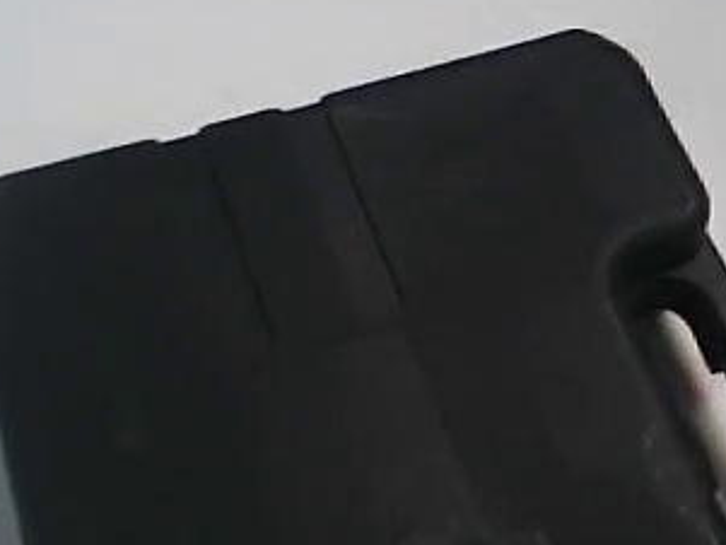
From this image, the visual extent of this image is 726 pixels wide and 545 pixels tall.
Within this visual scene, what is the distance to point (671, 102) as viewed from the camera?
428 millimetres

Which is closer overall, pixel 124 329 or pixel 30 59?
pixel 124 329

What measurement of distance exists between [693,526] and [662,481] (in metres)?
0.01

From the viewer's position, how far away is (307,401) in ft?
1.02

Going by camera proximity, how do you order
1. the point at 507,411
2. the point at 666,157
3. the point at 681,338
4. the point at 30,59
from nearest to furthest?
the point at 507,411
the point at 666,157
the point at 681,338
the point at 30,59

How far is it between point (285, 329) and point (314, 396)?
2.2 cm

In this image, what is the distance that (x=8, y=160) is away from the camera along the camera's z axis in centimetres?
41.9

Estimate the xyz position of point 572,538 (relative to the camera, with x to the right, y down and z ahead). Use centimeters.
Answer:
(5.2, 6.7, 29.1)

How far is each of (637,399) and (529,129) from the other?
3.58 inches

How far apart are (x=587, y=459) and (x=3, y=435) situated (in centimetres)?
15.0

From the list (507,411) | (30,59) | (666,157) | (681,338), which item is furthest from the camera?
(30,59)

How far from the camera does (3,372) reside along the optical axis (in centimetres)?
31.7

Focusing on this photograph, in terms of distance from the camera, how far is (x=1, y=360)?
31.8cm

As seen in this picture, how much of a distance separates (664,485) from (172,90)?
231 millimetres

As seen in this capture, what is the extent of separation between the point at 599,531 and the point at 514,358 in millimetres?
52

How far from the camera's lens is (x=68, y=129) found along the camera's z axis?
425mm

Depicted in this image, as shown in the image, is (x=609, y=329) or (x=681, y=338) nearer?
(x=609, y=329)

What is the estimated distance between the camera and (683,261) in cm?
34.8

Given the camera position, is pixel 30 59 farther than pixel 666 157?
Yes

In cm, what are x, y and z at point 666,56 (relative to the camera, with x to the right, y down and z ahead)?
(11.3, -8.0, 43.9)

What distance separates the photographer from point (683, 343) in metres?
0.38

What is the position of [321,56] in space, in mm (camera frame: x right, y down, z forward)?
(-14, -78, 440)

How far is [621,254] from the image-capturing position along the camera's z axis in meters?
0.33
